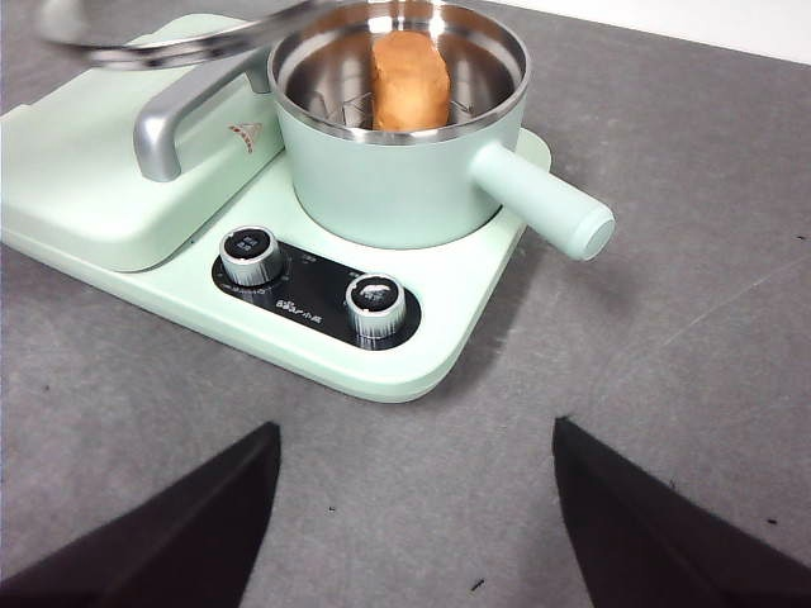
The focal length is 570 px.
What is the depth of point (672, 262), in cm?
43.1
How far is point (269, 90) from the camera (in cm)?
41.1
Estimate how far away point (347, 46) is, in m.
0.386
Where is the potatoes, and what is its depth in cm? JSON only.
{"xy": [408, 79], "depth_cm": 34.3}
